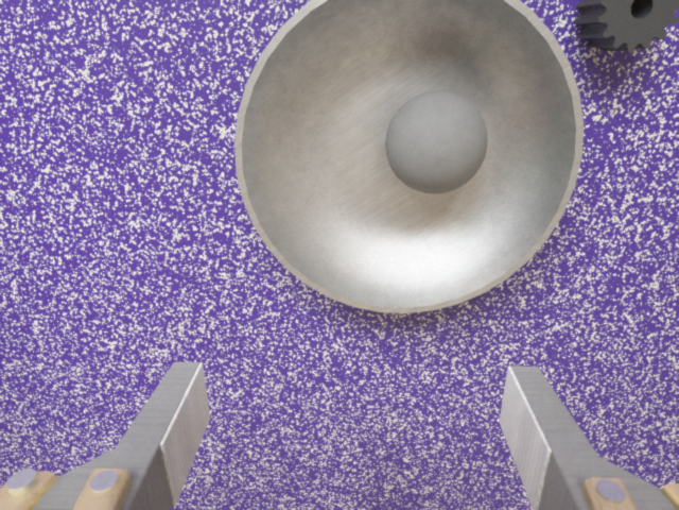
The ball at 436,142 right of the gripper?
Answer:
yes
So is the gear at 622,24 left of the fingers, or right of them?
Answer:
right
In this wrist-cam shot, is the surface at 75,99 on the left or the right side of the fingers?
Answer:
left
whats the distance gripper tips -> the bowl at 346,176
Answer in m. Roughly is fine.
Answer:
0.13 m
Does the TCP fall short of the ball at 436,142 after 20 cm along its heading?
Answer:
no
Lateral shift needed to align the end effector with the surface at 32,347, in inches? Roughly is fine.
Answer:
left 8 in
